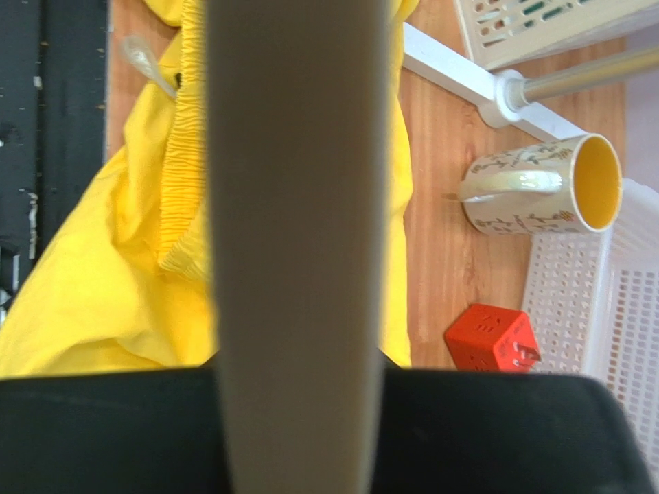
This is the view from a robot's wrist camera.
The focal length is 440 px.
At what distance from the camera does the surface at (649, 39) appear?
It's 64.8 centimeters away.
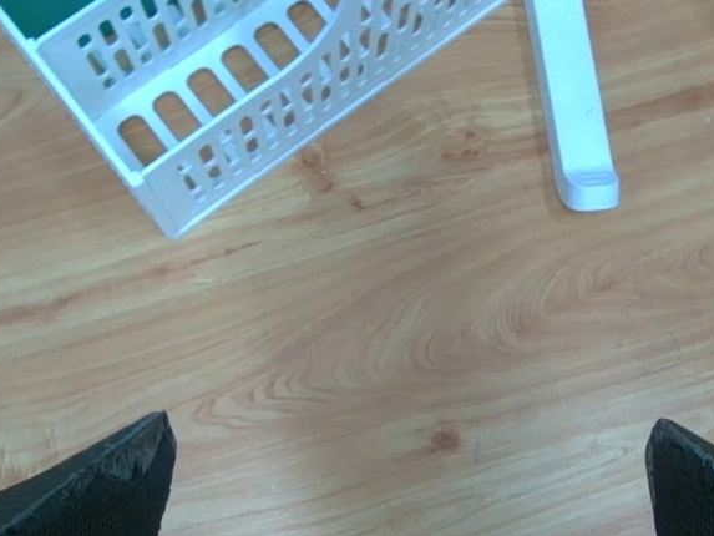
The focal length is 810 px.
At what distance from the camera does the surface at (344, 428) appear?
It's 43.4 centimeters away.
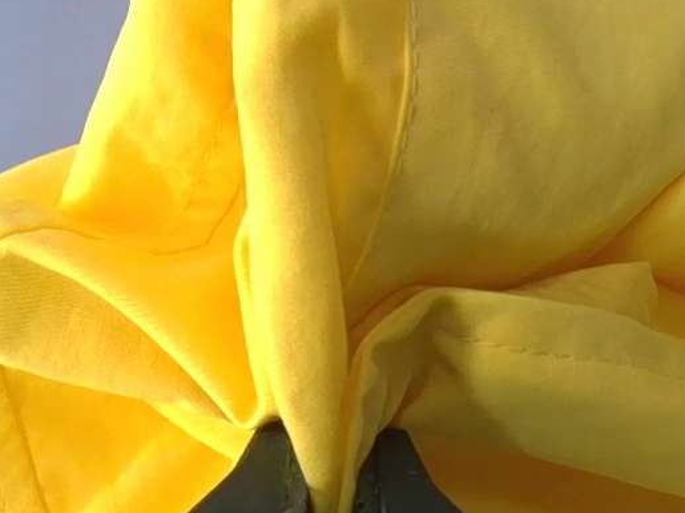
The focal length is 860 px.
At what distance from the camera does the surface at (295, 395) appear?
It's 10.5 centimeters away.
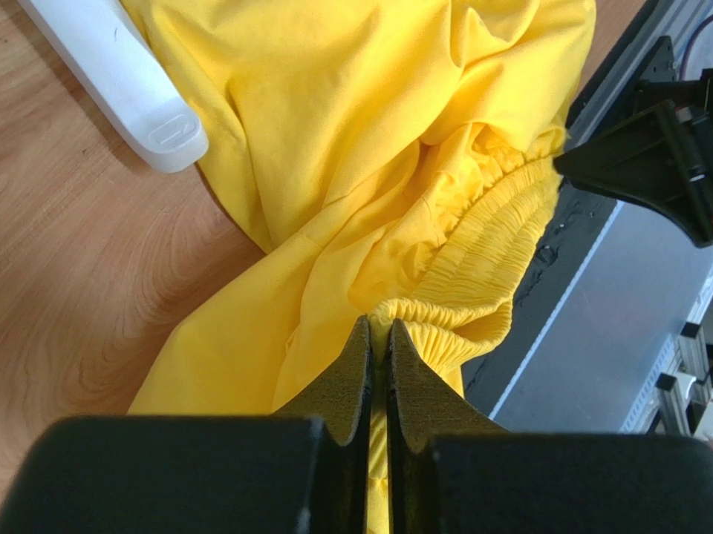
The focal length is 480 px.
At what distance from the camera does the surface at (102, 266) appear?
It's 23.6 centimeters away.
